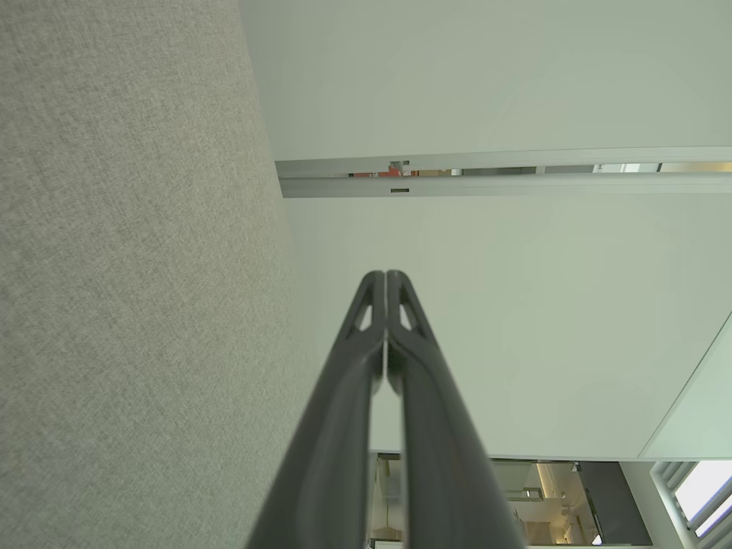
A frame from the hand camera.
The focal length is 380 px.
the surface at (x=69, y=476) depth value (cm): 15.5
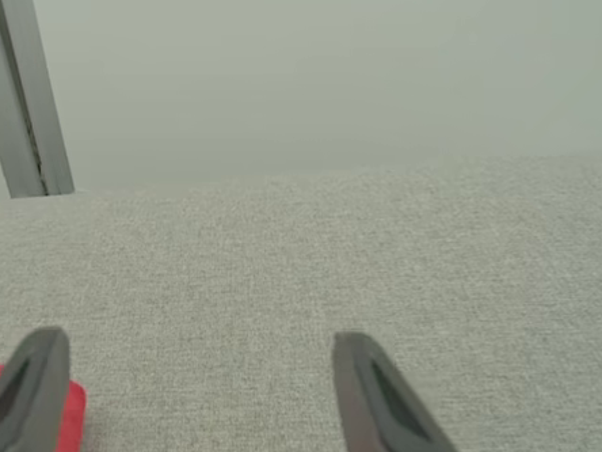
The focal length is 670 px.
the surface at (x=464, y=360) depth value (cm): 27.2
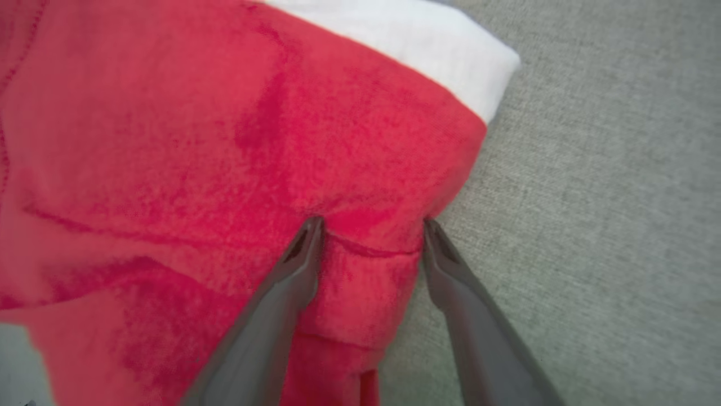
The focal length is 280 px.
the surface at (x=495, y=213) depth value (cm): 9.7
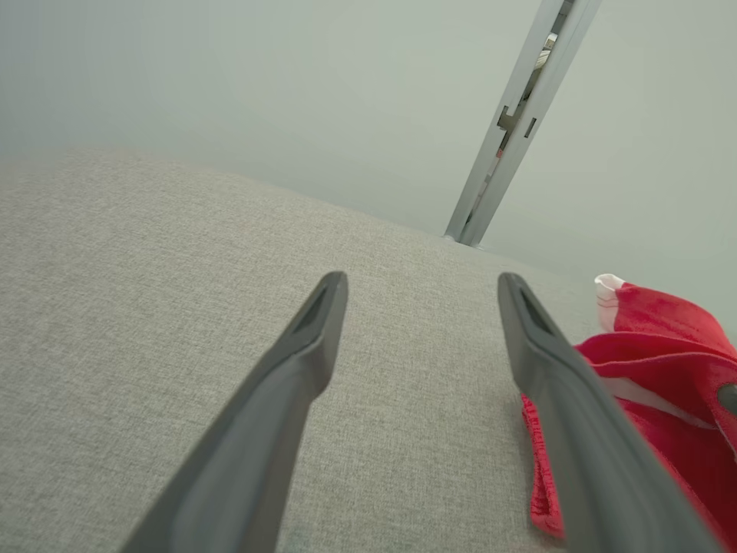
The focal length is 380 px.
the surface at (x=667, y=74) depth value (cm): 54.0
